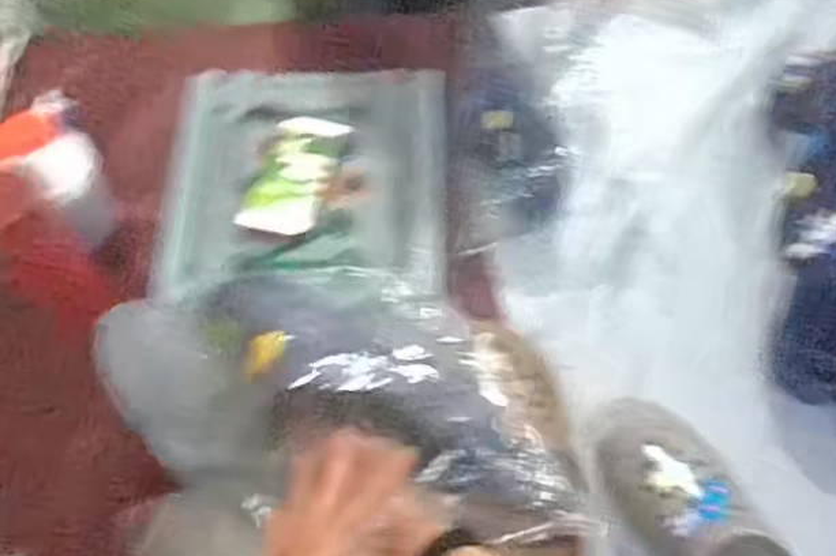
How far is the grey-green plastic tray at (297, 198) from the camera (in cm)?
86.9
